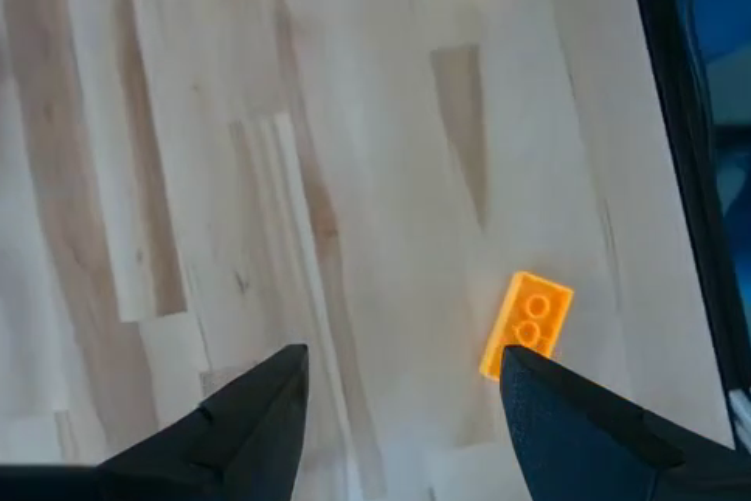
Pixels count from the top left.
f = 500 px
Prompt: In an unaltered print of this photo, which half, right or left, should you tell a friend to check for the block located at (537, 300)?
(A) right (B) left
Response: A

Prompt: If the camera were rotated 180 degrees about its viewing axis, would the block located at (537, 300) appear to the right of the gripper?
(A) no (B) yes
Response: A

